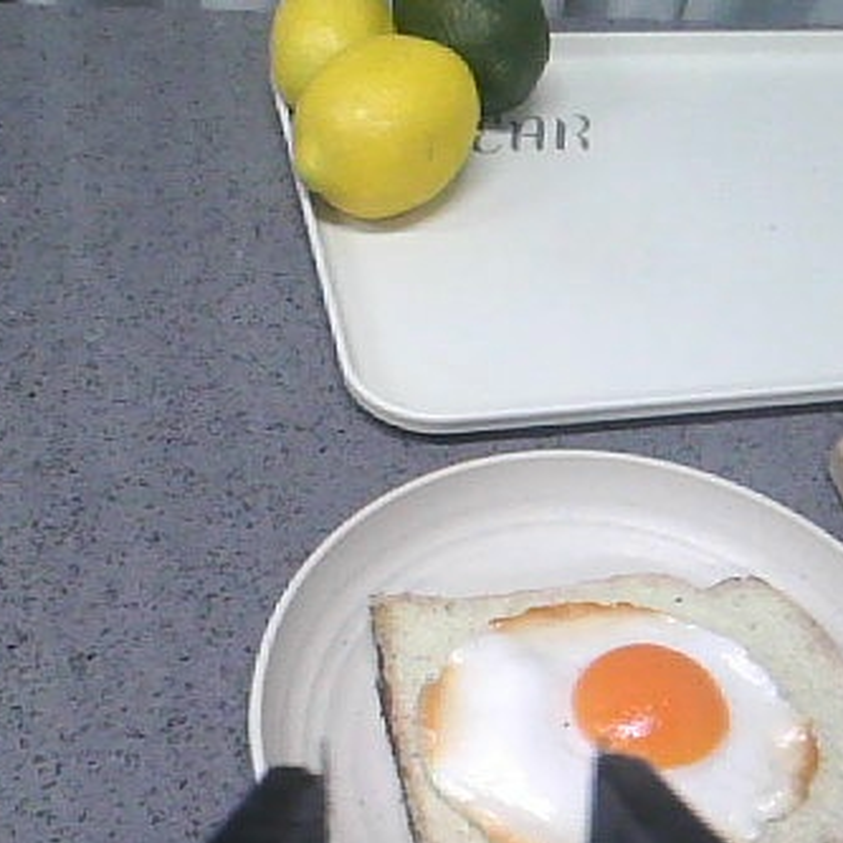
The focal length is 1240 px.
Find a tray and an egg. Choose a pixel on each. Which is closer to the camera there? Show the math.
Tray: pixel (715, 216), depth ≈ 54.1 cm
Egg: pixel (558, 684), depth ≈ 33.6 cm
Comparison: 33.6 < 54.1
Closer to the camera: egg
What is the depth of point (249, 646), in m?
0.367
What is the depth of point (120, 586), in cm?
37.6
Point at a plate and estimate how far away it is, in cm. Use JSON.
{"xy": [530, 517], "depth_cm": 39.7}
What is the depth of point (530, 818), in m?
0.311
